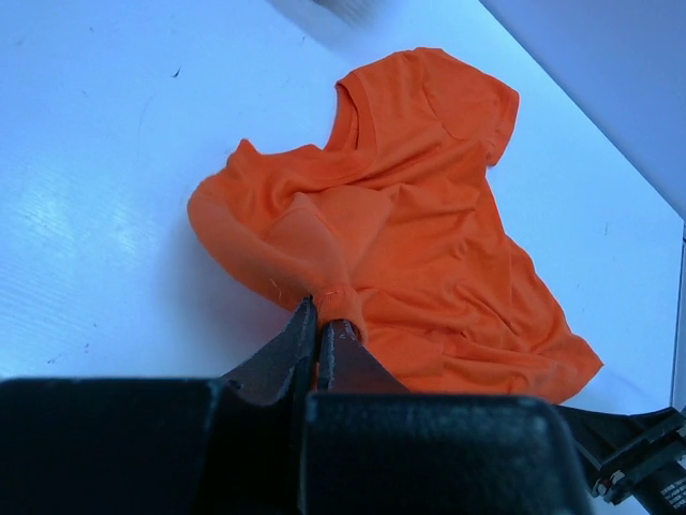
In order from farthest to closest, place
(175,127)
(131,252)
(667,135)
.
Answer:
1. (667,135)
2. (175,127)
3. (131,252)

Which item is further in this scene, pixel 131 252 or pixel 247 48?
pixel 247 48

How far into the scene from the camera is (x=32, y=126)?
0.311 m

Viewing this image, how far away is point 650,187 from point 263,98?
75.5cm

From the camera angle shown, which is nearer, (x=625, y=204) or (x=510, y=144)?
(x=510, y=144)

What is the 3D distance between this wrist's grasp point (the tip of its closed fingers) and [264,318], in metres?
0.239

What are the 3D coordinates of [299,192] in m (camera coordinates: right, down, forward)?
(-0.039, -0.063, 0.389)

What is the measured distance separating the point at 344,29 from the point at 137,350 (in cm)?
39.7

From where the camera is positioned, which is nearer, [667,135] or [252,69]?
[252,69]

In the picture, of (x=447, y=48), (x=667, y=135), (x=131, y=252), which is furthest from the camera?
(x=667, y=135)

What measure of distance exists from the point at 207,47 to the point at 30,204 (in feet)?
0.674

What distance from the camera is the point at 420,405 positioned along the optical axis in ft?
0.108

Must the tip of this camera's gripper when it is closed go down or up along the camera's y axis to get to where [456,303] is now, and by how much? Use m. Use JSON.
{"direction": "down", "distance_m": 0.030}

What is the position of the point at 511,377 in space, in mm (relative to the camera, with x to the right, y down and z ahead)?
(200, 137, 491)

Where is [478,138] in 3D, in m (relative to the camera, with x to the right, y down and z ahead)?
(0.172, -0.152, 0.524)

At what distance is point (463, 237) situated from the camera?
494 millimetres

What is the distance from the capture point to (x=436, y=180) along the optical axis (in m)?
0.493

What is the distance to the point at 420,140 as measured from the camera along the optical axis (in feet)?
1.555

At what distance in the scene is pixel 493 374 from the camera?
0.476 metres

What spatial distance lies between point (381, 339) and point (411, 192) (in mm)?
161

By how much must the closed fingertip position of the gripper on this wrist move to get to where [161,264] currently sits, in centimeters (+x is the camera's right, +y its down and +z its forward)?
(-14.1, -1.4, 19.2)

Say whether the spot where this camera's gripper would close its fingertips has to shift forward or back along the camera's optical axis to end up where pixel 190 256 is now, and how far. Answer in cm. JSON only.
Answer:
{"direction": "forward", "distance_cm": 20.4}

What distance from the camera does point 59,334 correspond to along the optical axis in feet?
0.987

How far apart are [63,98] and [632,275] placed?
0.821m

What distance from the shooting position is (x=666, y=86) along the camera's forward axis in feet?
2.006

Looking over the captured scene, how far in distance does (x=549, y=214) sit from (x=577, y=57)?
24.3 centimetres

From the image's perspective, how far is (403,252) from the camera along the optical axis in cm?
45.7
